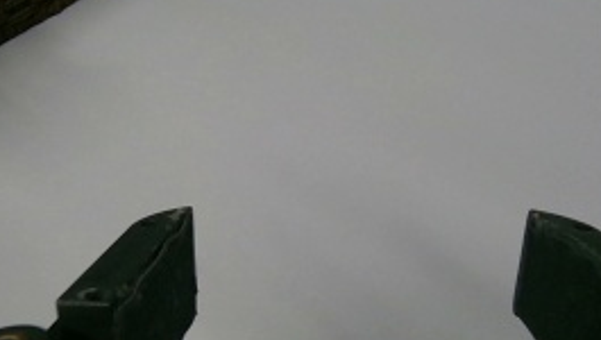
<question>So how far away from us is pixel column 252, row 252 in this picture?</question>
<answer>9.3 inches</answer>
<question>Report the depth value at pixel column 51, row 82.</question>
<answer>14.6 inches</answer>
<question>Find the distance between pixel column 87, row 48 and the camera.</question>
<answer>15.4 inches</answer>
